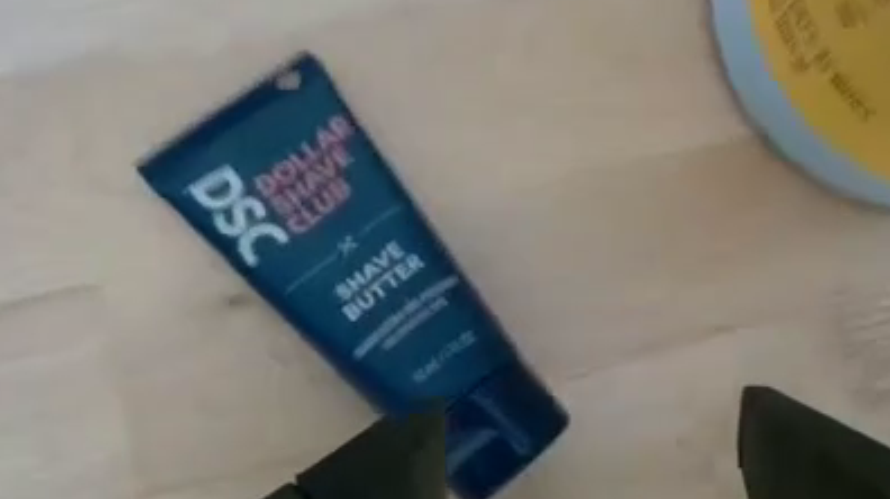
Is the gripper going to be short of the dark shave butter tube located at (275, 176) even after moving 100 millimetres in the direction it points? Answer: No.
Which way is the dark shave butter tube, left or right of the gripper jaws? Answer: left
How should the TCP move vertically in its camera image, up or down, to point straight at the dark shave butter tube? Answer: up
